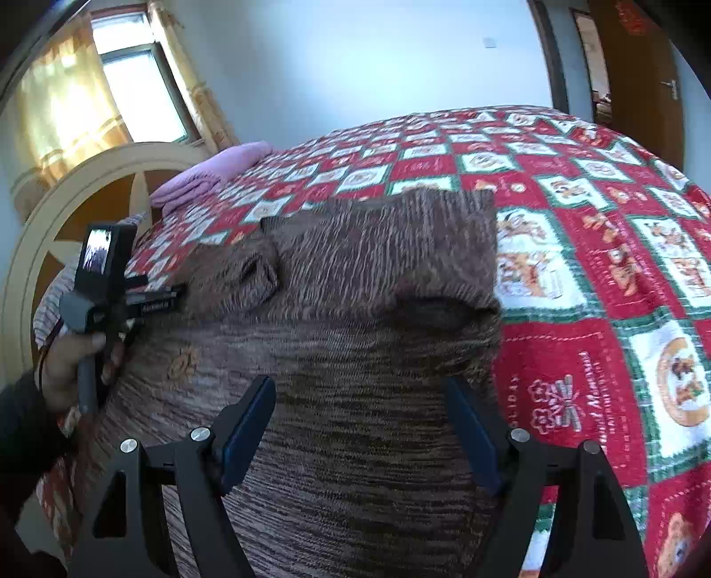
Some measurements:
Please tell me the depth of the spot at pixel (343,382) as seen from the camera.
Close to 138 millimeters.
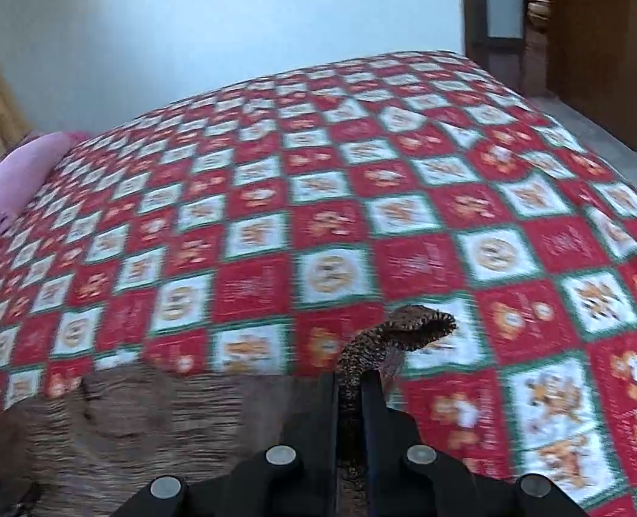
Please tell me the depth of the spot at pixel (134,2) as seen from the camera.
Close to 1405 millimeters.
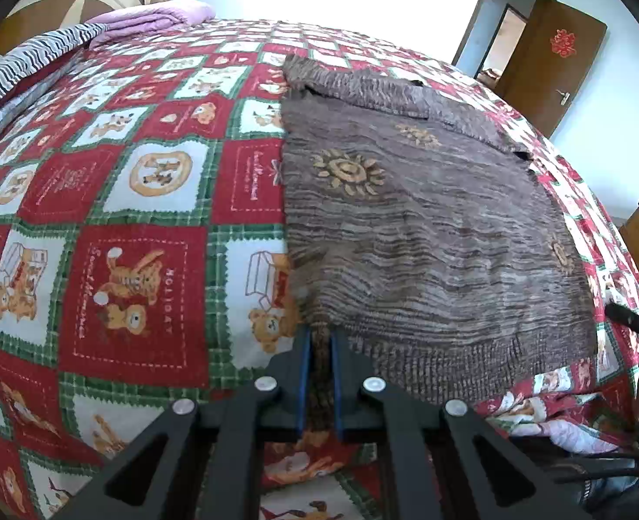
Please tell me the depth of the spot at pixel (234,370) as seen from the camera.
Close to 118 millimeters.
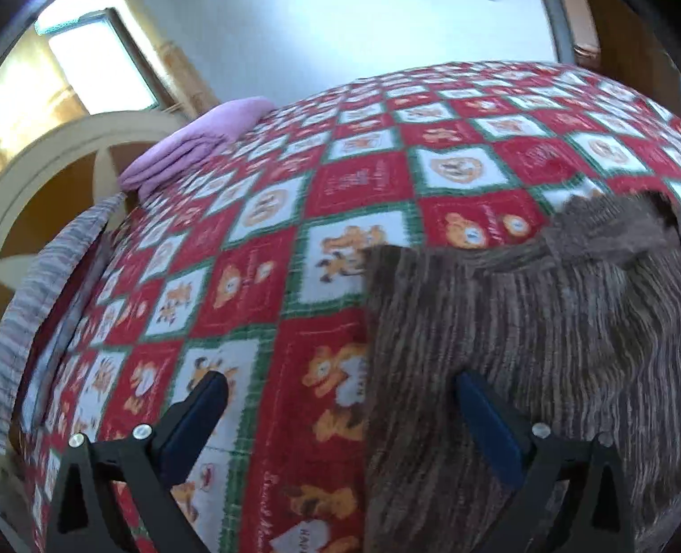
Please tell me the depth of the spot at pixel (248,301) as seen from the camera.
Close to 190 millimeters.
